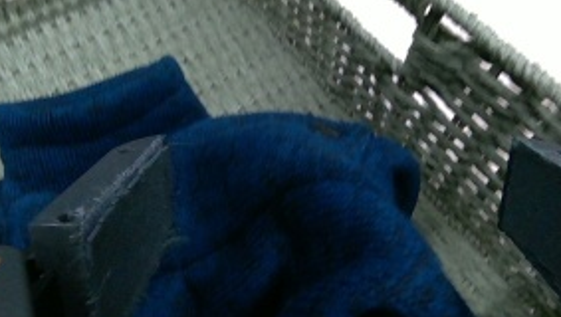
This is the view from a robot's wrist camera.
Question: dist the spot at (528, 207) to the spot at (121, 175)?
(A) 0.021 metres
(B) 0.011 metres
(C) 0.080 metres
(D) 0.041 metres
Answer: C

Question: The spot at (240, 42) — depth?
(A) 0.278 metres
(B) 0.186 metres
(C) 0.416 metres
Answer: A

Question: Estimate the camera's range to the spot at (472, 58).
(A) 0.069 metres
(B) 0.144 metres
(C) 0.299 metres
Answer: B

Question: which of the spot at (149, 175) and the spot at (102, 94) does the camera see from farther away
(A) the spot at (102, 94)
(B) the spot at (149, 175)
Answer: A

Question: At what distance from the camera does the spot at (121, 175) appear?
(A) 0.162 metres
(B) 0.079 metres
Answer: B

Question: please estimate depth for the spot at (528, 207)
(A) 0.053 metres
(B) 0.142 metres
(C) 0.087 metres
Answer: C

Question: Estimate depth: the spot at (508, 111).
(A) 0.143 metres
(B) 0.202 metres
Answer: A

Question: What distance is there between the spot at (508, 111) and the spot at (149, 175)?
(A) 0.062 metres
(B) 0.120 metres
Answer: B

